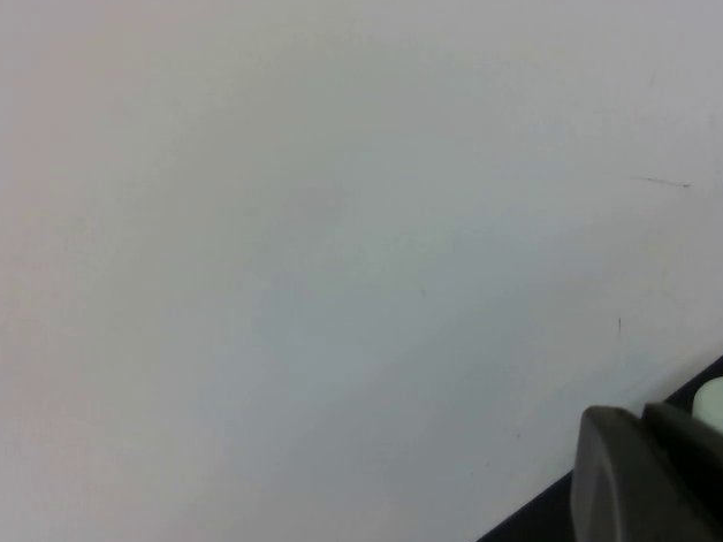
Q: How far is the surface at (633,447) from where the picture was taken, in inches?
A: 3.8
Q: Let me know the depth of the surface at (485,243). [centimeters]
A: 56.4
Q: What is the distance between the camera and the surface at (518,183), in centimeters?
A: 54.1
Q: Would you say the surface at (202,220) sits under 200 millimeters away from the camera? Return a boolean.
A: false
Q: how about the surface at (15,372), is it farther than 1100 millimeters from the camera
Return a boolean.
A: false
